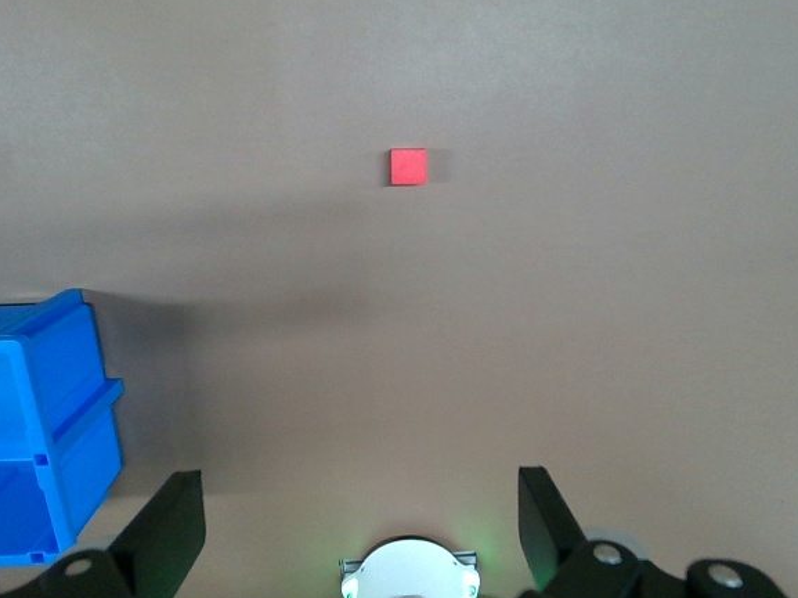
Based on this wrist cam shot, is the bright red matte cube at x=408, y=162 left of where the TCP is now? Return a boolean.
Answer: false
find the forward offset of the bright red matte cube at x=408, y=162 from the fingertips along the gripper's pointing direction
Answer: 397 millimeters
